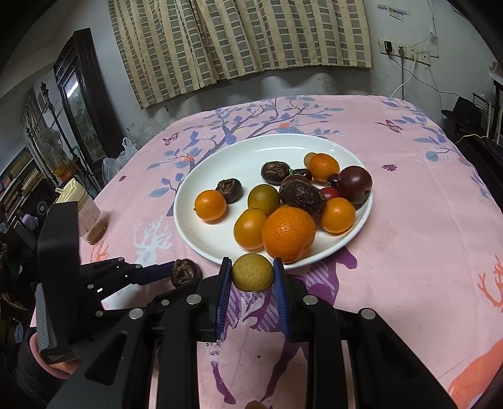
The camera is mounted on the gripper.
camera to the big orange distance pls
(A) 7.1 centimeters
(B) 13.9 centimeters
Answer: (B) 13.9 centimeters
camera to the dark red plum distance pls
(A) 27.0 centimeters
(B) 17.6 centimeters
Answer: (B) 17.6 centimeters
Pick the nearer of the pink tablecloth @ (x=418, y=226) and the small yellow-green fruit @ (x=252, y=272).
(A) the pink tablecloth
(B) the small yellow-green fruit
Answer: (B) the small yellow-green fruit
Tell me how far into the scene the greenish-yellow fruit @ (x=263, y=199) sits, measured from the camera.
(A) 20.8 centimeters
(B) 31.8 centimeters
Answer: (A) 20.8 centimeters
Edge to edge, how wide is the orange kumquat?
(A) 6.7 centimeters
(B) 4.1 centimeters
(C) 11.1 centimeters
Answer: (B) 4.1 centimeters
